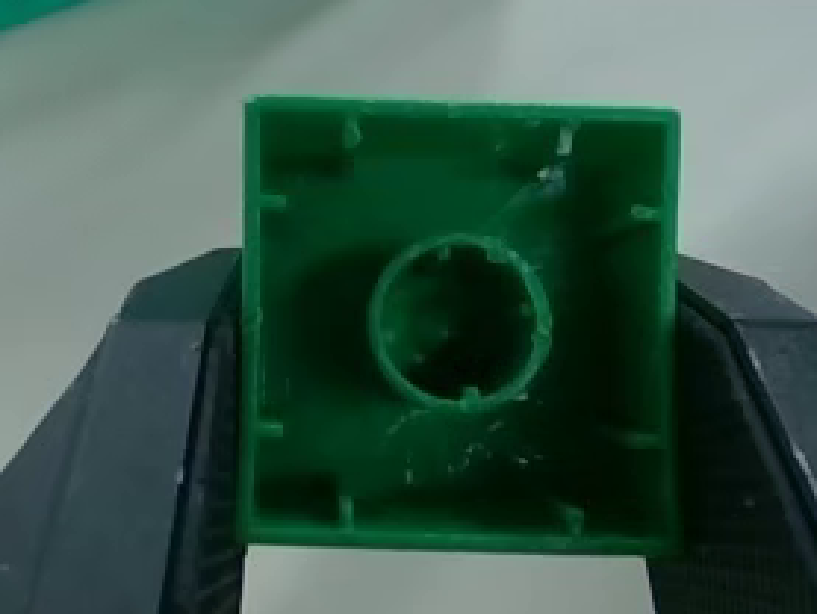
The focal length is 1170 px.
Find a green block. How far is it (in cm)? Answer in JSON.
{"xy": [455, 264], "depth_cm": 8.6}
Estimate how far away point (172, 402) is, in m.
0.069
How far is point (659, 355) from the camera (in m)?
0.080
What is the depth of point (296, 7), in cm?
34.6
